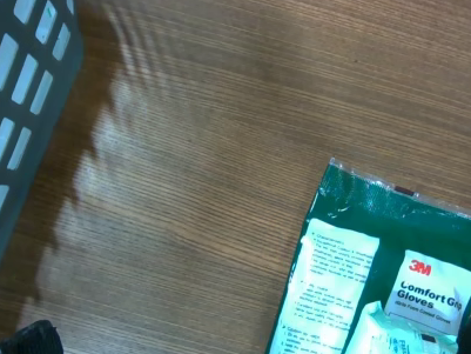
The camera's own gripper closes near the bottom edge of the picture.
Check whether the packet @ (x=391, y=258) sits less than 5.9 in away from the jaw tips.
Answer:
Nope.
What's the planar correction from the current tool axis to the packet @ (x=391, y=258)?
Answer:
Right by 3.7 in; down by 3.2 in.
